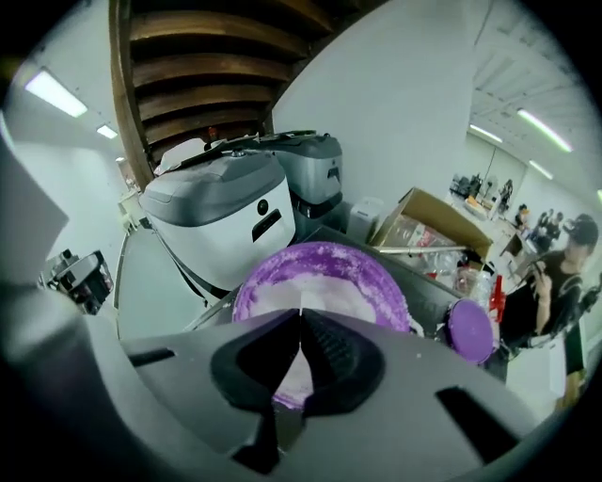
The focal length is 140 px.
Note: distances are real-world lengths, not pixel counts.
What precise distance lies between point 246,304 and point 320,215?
946 millimetres

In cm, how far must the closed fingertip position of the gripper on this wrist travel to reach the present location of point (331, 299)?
11.1

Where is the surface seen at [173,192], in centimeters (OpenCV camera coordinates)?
(-32.6, -11.9, 28.3)

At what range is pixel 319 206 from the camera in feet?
3.24

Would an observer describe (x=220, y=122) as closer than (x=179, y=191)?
No

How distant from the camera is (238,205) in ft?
1.23

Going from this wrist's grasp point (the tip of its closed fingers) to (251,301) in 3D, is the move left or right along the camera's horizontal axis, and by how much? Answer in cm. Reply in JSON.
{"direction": "left", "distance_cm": 4.8}

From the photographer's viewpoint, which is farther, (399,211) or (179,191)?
(399,211)

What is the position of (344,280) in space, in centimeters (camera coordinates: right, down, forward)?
(6.7, 6.2, 20.3)

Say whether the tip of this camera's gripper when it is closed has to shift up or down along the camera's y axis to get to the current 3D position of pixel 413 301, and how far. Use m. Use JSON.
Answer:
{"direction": "down", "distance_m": 0.092}

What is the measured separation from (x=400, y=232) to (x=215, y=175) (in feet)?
2.76

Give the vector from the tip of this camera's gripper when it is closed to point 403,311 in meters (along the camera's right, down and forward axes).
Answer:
(0.107, 0.017, 0.004)

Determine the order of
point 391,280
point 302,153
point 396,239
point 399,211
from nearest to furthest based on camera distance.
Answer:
point 391,280 < point 399,211 < point 396,239 < point 302,153

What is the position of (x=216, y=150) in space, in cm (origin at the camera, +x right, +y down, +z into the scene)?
(-24.9, -26.5, 34.6)

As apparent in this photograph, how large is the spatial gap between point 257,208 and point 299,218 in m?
0.61

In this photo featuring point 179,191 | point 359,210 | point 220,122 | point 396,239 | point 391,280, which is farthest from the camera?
point 220,122

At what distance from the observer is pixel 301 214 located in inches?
39.37

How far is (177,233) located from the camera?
31.1 centimetres

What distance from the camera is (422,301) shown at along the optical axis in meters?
0.26

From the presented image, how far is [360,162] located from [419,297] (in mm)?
1069

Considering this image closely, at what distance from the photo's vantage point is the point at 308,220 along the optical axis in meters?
1.01

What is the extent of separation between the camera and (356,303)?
0.597ft

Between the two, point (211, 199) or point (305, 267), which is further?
point (211, 199)

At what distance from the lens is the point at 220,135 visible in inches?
43.60

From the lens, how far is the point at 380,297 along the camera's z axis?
0.15 metres

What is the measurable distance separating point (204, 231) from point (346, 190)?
1194 millimetres

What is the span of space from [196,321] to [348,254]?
0.34 metres
